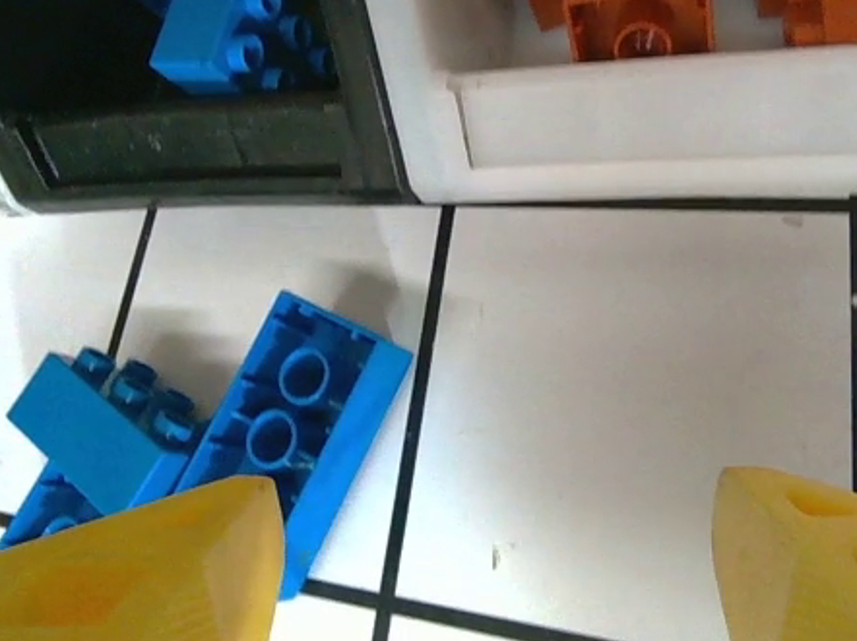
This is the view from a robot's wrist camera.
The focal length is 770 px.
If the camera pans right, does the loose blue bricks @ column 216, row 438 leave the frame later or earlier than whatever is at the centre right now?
earlier

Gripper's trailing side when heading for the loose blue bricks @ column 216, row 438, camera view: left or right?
right

